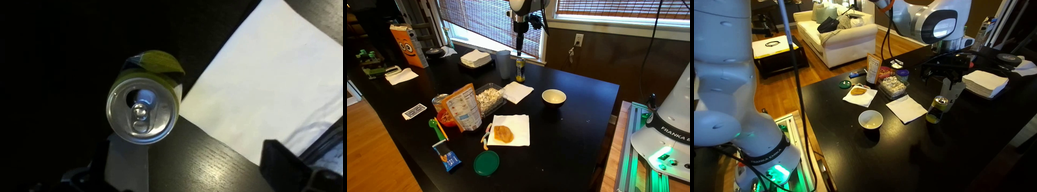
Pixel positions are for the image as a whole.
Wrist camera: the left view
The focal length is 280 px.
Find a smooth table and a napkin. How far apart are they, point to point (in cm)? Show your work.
Smooth table: at (213, 176), depth ≈ 38.8 cm
Napkin: at (270, 79), depth ≈ 32.6 cm
Difference in the image plane ≈ 13.6 cm
Depth difference = 38.8 − 32.6 = 6.2 cm
Total distance = √(difference in the image plane² + depth difference²) = √(13.6² + 6.2²) = 14.9 cm
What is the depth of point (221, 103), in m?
0.346
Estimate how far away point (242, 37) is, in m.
0.313
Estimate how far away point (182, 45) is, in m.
0.326
